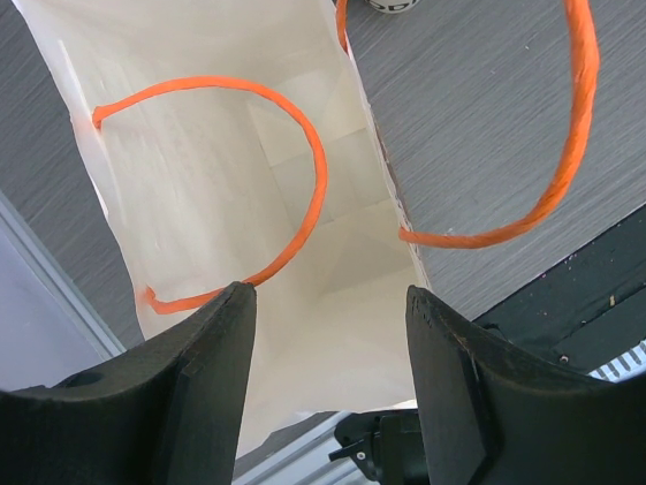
distance the point at (562, 259) and the point at (503, 195)
(A) 34.3 cm
(B) 3.9 cm
(C) 16.6 cm
(D) 8.0 cm

(D)

Okay, the point at (562, 259) versus the point at (410, 305): which one's closer to the camera?
(A) the point at (410, 305)
(B) the point at (562, 259)

(A)

the camera and the point at (612, 222) less than 80 cm apart?
(A) No
(B) Yes

(B)

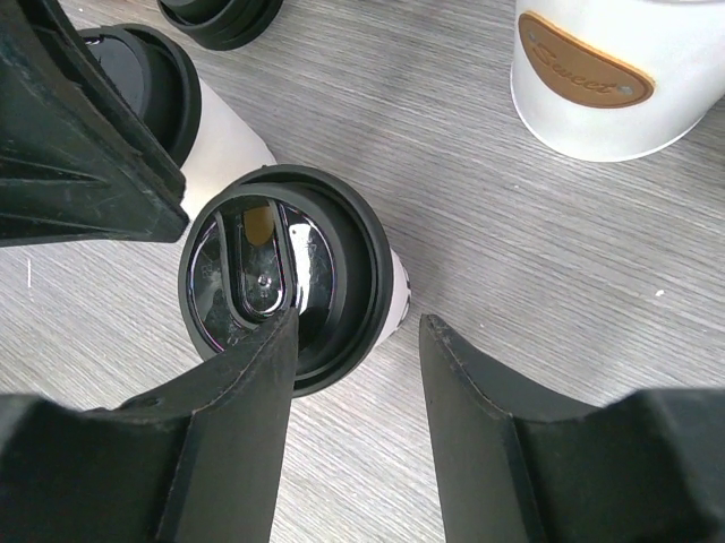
distance the point at (544, 26) and the point at (602, 62)
(A) 2.5 cm
(B) 1.2 cm

(A)

Okay, the point at (13, 196) versus the point at (544, 26): which one's closer to the camera?
(A) the point at (13, 196)
(B) the point at (544, 26)

(A)

the camera and the point at (591, 311) less than 10 cm apart?
(A) No
(B) Yes

(A)

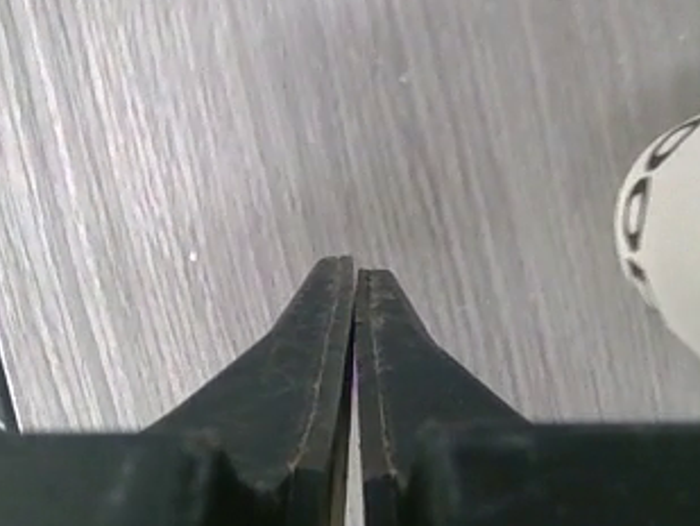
distance the point at (440, 316) and the point at (248, 241)
(A) 10.5 cm
(B) 19.1 cm
(C) 5.8 cm

(C)

Okay, the point at (569, 506) versus the point at (143, 277): which one's closer to the camera?
(A) the point at (143, 277)
(B) the point at (569, 506)

(B)

the camera and the point at (440, 316) less than 37 cm apart?
(A) No
(B) Yes

(B)

